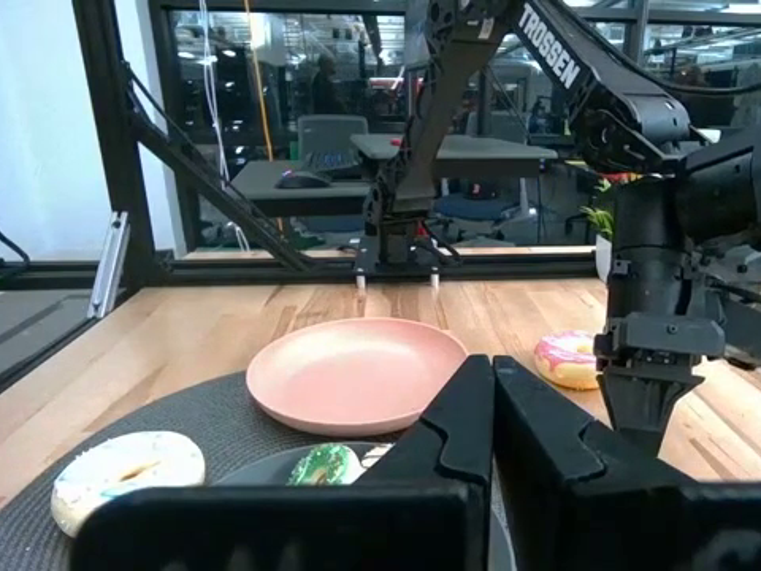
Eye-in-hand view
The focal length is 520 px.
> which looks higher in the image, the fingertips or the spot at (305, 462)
the fingertips
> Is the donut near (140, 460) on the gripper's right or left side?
left
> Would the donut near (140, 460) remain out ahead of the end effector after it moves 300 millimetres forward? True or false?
false
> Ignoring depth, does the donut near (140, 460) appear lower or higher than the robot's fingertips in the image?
lower
